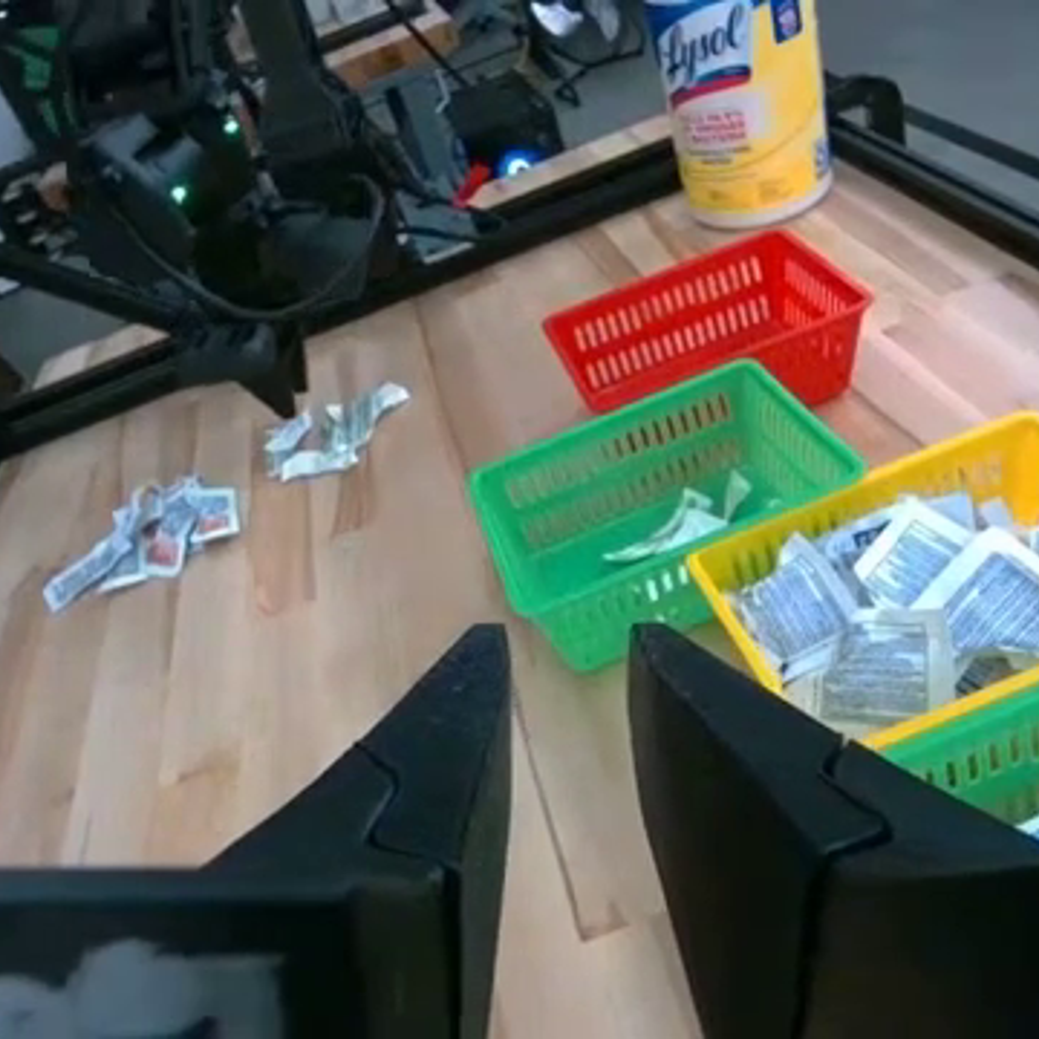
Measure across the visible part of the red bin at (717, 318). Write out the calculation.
Physical size ≈ 17.7 cm
Edge pixels: (543, 325), (864, 316)
Apparent size = sqrt((864 - 543)^2 + (325 - 316)^2) = 321 px
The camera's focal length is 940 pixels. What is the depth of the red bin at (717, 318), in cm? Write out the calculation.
Depth = focal length * physical size / apparent size = 940 * 17.7 / 321 = 51.8 cm
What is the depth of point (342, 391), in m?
0.688
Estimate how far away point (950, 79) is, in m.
2.922
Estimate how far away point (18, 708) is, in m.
0.523
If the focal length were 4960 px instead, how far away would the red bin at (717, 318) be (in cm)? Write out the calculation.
Depth = focal length * physical size / apparent size = 4960 * 17.7 / 321 = 273.5 cm
